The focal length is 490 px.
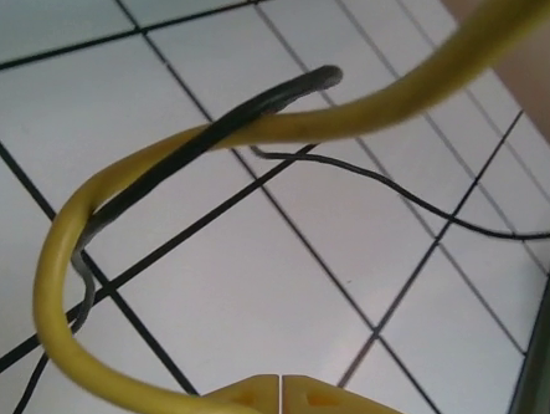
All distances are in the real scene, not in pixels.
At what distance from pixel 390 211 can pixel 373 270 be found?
5.0 cm

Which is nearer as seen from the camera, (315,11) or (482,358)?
(482,358)

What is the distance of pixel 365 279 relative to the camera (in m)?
0.272

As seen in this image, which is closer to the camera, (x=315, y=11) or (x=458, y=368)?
(x=458, y=368)

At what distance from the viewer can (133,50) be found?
0.810ft

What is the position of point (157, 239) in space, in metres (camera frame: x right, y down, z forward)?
(-0.050, 0.014, 0.207)

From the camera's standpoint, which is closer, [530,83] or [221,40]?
[221,40]

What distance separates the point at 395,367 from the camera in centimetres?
25.5

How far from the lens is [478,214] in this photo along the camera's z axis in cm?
37.8

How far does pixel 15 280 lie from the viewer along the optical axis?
0.168 metres

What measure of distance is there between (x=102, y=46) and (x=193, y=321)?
138 millimetres

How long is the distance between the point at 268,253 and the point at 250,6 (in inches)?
6.86

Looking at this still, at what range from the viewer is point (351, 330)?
0.816ft

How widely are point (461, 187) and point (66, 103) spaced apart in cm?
29.0

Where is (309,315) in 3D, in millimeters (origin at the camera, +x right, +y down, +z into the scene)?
(17, 52, 237)

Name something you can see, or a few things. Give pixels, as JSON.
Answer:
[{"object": "yellow cable", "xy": [49, 294]}, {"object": "black cable", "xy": [245, 113]}]

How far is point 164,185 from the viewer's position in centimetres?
22.2

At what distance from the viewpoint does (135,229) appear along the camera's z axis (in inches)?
8.01
